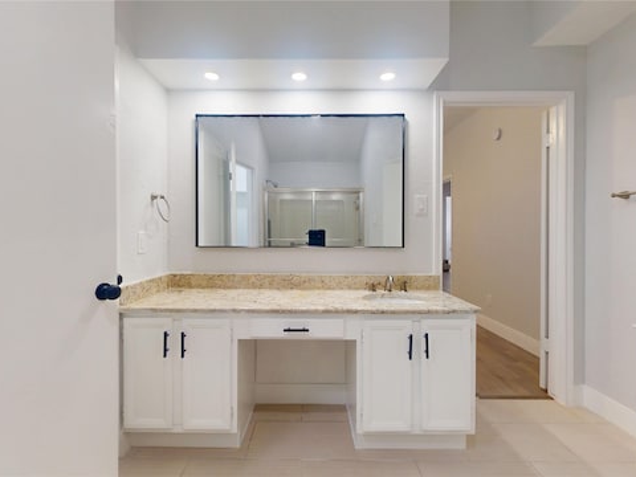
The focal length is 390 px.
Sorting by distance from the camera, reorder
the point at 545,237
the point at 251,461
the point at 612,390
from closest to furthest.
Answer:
the point at 251,461, the point at 612,390, the point at 545,237

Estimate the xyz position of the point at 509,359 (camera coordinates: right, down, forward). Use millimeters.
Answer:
(1787, 1132, 3669)

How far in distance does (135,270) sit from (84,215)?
1245 mm

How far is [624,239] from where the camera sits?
2.36 metres

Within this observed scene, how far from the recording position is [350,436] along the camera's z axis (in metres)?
2.26

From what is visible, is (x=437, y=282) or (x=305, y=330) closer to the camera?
(x=305, y=330)

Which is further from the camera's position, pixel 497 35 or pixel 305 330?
pixel 497 35

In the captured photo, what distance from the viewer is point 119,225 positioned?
79.3 inches

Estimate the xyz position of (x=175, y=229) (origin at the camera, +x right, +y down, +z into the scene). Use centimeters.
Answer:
(-97, -6, 263)

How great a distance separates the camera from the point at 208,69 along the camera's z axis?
2297 mm

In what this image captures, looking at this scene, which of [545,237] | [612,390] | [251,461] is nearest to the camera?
[251,461]

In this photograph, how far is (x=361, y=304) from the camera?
84.4 inches

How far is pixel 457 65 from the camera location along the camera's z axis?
2630 millimetres

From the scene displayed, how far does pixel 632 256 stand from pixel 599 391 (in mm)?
914

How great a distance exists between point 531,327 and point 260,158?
3.14m

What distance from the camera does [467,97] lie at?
263 cm

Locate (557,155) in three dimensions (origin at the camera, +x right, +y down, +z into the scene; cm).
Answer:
(166, -58, 273)

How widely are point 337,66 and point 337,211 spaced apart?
910mm

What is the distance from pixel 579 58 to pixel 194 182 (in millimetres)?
2725

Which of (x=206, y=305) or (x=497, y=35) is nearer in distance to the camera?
(x=206, y=305)

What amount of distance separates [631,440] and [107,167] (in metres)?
2.95

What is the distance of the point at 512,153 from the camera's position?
13.8 ft

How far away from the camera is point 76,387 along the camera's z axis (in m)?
1.01
